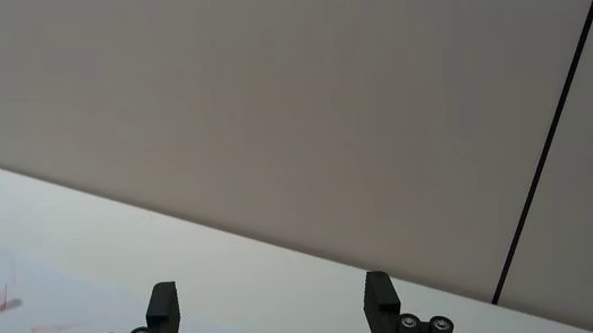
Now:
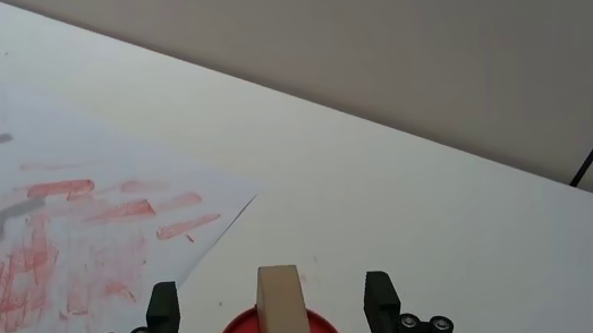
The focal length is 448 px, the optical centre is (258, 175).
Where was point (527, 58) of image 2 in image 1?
[439, 208]
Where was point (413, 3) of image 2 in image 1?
[347, 171]
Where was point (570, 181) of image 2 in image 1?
[492, 299]
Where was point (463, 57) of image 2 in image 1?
[391, 208]
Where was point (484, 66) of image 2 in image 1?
[408, 215]
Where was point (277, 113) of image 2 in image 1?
[249, 260]
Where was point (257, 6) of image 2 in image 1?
[227, 173]
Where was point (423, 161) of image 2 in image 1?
hidden
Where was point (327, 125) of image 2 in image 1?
[291, 267]
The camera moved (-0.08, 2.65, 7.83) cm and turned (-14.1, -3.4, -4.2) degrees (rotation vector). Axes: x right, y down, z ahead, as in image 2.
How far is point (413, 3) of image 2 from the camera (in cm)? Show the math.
Match in image 1: (347, 171)
Lens distortion: small
With the camera's turn undone = (347, 171) rotated by (14.1, 3.4, 4.2) degrees = (383, 65)
Parallax in y = 65 - 3 = 62 px
Pixels from centre = 65 - 175 = -110 px
Depth = (focal length * move down - pixels from centre * move ahead) / parallax = (448 * 2.65 - (-110) * 7.83) / 62 = (1187.2 - (-861.3)) / 62 = 2048.5 / 62 = 33.0 cm
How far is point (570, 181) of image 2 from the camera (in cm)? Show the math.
Match in image 1: (492, 299)
Lens distortion: small
With the camera's turn undone = (492, 299) rotated by (14.1, 3.4, 4.2) degrees = (511, 205)
Parallax in x = 511 - 570 = -59 px
Pixels from centre = 511 - 258 = 253 px
Depth = (focal length * move right - pixels from centre * move ahead) / parallax = (448 * (-0.08) - 253 * 7.83) / (-59) = (-35.84 - 1980.99) / (-59) = -2016.83 / (-59) = 34.2 cm
